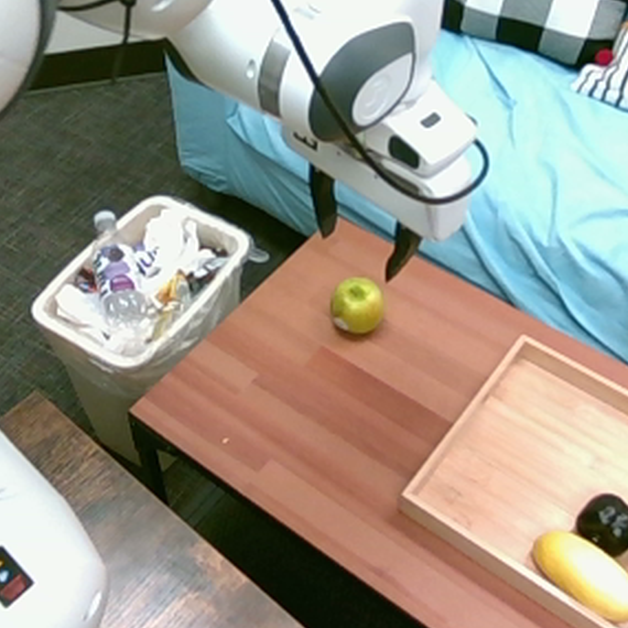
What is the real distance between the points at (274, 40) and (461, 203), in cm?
23.4
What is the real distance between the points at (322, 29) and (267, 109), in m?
0.073
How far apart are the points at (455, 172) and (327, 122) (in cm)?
15.7
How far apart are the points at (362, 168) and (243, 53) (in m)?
0.201
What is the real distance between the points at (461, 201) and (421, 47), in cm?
14.0
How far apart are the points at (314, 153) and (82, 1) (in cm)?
43.6
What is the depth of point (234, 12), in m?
0.619
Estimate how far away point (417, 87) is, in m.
0.692
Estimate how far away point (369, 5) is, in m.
0.599
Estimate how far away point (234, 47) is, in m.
0.619
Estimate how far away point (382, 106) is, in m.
0.632
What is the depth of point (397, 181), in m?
0.747
